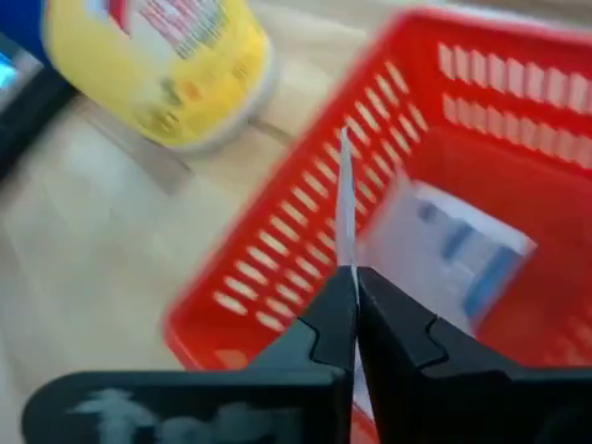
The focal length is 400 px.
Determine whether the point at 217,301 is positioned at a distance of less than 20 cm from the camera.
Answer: Yes
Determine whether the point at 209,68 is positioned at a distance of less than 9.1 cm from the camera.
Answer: No
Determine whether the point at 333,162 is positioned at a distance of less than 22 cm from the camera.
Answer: Yes
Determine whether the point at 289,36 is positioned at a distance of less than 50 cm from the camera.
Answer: Yes
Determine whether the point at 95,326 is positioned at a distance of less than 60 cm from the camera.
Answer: Yes
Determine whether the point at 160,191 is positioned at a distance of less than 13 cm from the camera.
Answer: No
